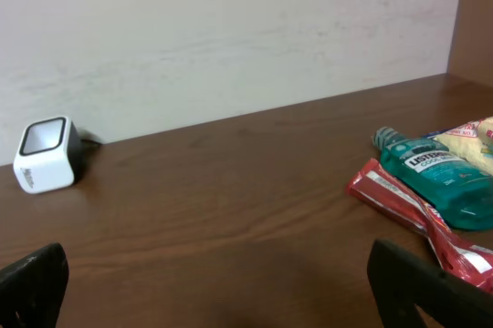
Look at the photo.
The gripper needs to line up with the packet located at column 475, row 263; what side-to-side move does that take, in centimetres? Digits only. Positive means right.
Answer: 19.3
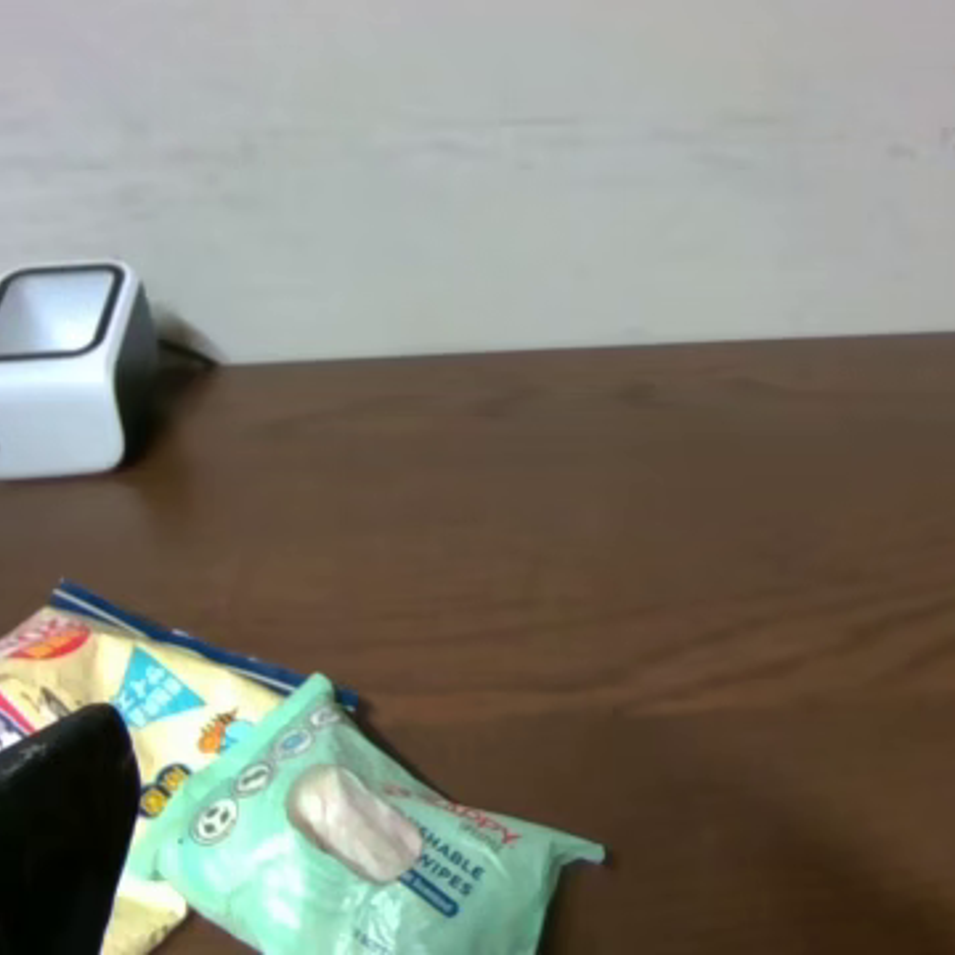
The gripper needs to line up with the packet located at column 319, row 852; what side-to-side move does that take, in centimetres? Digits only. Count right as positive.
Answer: -6.6
